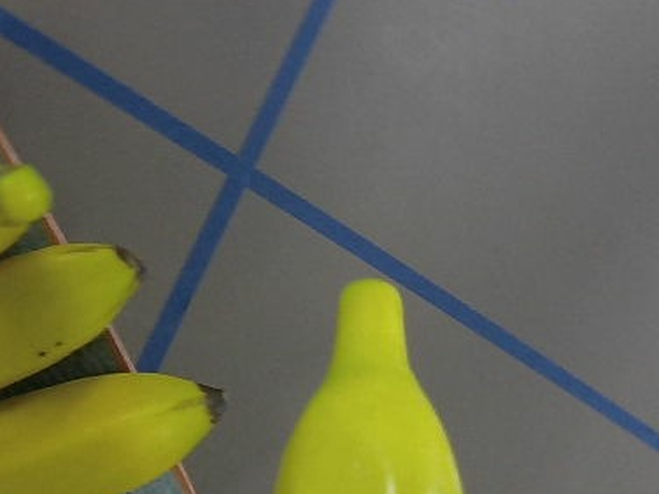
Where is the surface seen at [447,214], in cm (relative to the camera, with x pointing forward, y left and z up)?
(42.5, -6.1, 1.7)

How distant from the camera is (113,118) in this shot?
0.339m

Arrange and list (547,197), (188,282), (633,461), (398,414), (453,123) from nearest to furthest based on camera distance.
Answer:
(398,414), (188,282), (453,123), (547,197), (633,461)

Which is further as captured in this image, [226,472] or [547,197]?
[547,197]

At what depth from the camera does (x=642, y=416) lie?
49.6 cm

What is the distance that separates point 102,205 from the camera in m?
0.336

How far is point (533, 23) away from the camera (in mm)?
457

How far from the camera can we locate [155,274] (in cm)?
34.7

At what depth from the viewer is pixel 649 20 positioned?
0.504 meters

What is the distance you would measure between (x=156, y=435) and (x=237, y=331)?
0.389 feet

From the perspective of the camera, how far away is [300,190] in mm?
383

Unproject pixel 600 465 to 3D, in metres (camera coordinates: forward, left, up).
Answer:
(0.478, -0.158, -0.128)

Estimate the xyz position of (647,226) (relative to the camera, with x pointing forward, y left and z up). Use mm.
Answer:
(500, -192, 12)

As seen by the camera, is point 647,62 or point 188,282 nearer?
point 188,282

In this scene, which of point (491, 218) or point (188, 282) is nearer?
point (188, 282)

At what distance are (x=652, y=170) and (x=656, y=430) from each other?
0.519 ft

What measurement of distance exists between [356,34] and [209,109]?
0.288 ft

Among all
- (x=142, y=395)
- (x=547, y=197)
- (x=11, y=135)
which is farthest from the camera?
(x=547, y=197)

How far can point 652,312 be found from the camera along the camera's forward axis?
0.502 m

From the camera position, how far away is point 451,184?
427 millimetres

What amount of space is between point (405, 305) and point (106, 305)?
0.194 m

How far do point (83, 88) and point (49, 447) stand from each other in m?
0.160

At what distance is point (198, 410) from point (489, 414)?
0.728 ft
